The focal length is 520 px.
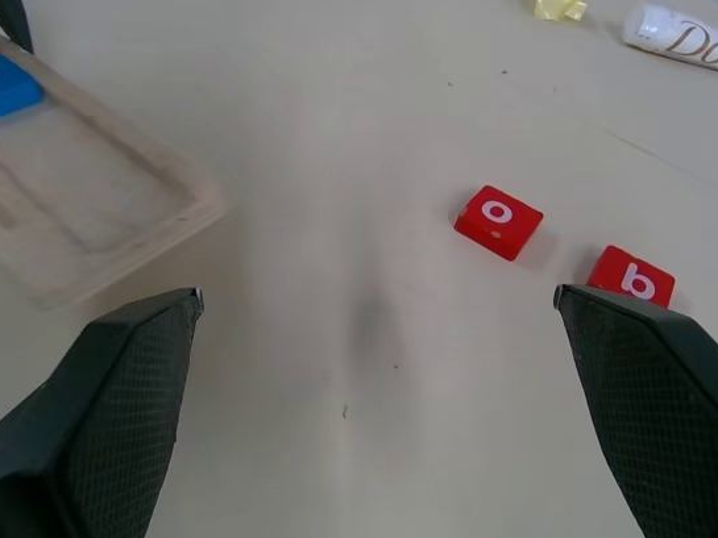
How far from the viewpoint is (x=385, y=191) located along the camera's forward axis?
0.238m

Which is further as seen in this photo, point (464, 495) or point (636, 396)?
point (464, 495)

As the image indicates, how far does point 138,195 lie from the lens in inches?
6.61

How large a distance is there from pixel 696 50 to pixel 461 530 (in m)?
0.393

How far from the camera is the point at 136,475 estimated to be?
0.071m

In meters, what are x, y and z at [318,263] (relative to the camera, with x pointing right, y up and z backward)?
(-0.016, 0.002, -0.205)

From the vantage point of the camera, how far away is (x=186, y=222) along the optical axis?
16.6 cm

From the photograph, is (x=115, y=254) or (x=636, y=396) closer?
(x=636, y=396)

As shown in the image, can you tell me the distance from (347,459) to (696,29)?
40.6 centimetres

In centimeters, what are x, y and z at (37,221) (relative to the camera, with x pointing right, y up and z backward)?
(-9.5, 1.4, -15.1)

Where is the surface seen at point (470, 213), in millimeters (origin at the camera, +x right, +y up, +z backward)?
(49, 25, -231)

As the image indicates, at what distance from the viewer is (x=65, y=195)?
16.2 centimetres

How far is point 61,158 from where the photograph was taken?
0.173 m

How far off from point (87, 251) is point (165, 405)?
8.4 centimetres

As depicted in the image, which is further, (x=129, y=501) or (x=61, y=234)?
(x=61, y=234)

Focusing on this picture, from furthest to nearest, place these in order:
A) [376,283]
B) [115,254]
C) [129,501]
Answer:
[376,283] > [115,254] > [129,501]

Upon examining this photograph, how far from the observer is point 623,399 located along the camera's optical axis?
8.0 cm

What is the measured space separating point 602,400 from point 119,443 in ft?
0.243

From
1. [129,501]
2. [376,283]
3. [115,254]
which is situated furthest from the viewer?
[376,283]

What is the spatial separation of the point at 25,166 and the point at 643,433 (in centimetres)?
18.6

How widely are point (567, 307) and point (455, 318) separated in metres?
0.099

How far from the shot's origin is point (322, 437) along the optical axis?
16.2 centimetres

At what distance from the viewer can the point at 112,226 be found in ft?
0.512
